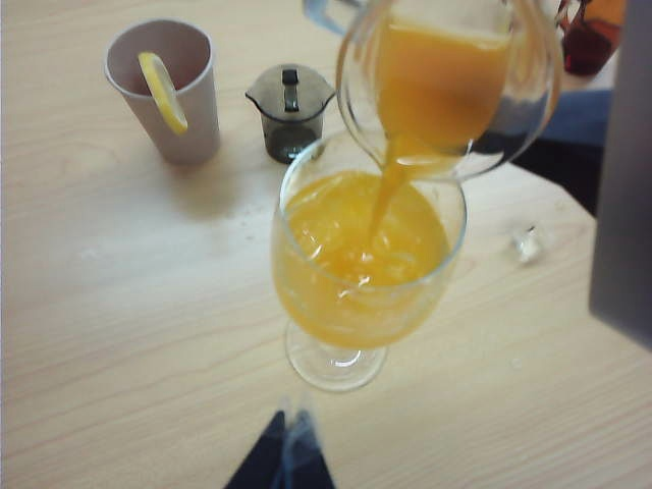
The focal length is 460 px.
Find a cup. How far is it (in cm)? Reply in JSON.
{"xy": [184, 48], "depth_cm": 35.4}
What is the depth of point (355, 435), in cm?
31.1
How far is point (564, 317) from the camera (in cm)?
35.5
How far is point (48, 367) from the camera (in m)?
0.319
